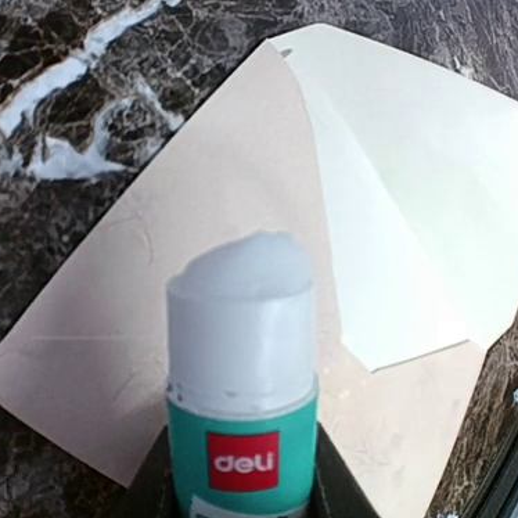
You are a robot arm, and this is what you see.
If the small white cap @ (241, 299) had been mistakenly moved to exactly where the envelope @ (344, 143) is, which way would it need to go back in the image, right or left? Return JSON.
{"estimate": "left"}
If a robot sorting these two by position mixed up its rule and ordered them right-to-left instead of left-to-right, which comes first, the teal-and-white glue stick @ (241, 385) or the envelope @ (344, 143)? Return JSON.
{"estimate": "the envelope"}
